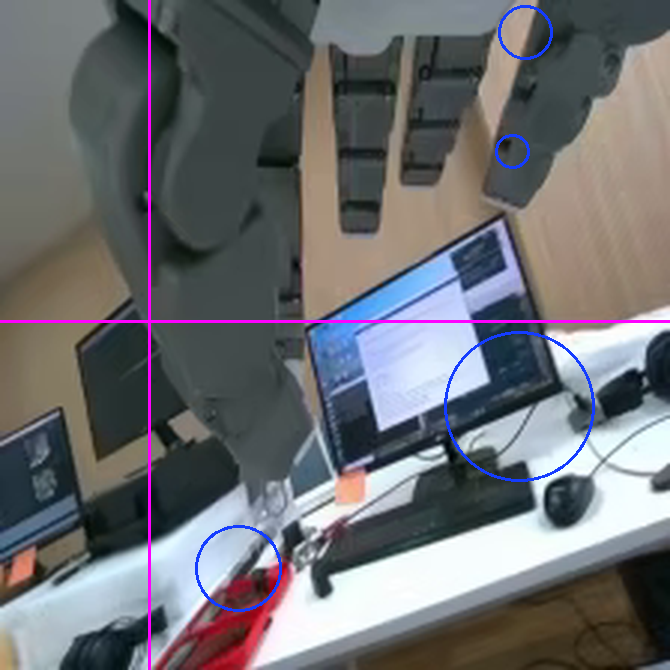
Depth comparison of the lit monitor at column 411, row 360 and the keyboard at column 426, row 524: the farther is the lit monitor.
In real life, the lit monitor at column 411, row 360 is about 0.527 m long.
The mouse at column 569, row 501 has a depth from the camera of 0.593 m.
